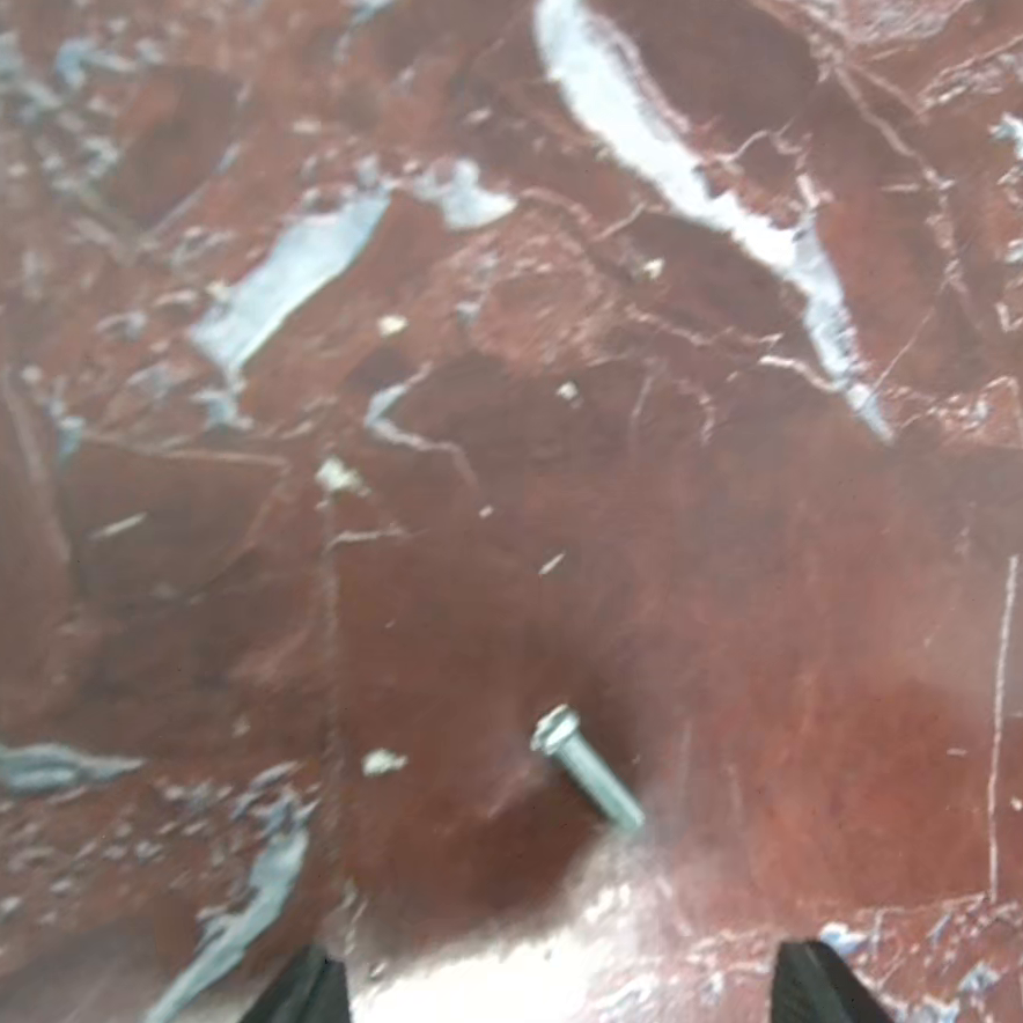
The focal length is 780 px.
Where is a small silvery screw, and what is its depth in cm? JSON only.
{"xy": [557, 736], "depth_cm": 11.7}
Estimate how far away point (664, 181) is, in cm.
12.5
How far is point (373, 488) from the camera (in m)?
0.114
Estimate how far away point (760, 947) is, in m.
0.134
